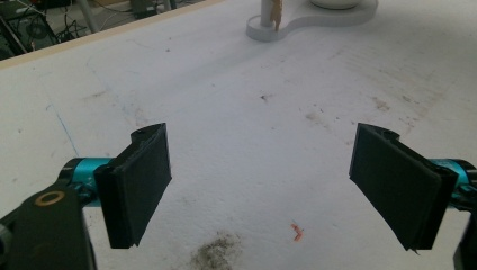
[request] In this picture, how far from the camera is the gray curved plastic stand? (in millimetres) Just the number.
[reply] 366
